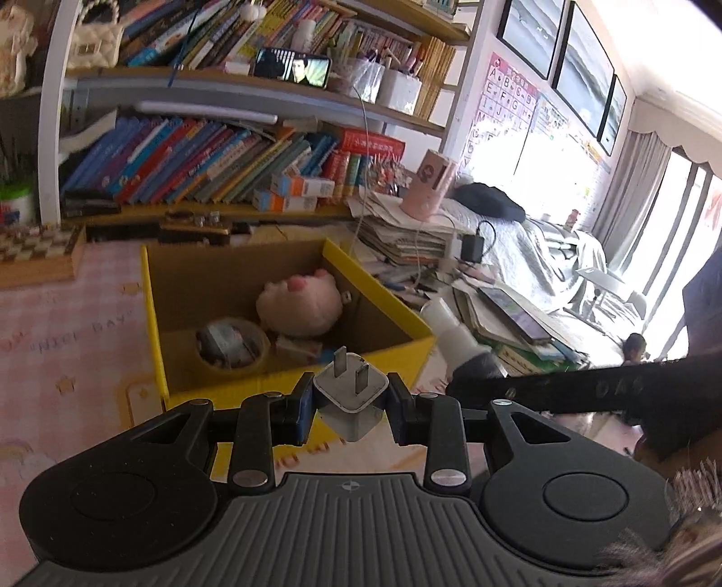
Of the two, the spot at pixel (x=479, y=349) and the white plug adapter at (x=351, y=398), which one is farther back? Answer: The spot at pixel (x=479, y=349).
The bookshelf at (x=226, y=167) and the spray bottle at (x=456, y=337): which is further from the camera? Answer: The bookshelf.
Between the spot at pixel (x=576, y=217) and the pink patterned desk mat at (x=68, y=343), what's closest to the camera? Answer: The pink patterned desk mat at (x=68, y=343).
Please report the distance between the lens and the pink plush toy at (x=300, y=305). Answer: 36.5 cm.
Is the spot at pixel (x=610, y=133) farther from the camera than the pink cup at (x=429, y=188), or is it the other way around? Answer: The spot at pixel (x=610, y=133).
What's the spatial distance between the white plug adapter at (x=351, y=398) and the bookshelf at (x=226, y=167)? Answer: 68.9 cm.
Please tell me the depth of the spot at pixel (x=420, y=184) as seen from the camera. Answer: 74.0 cm.
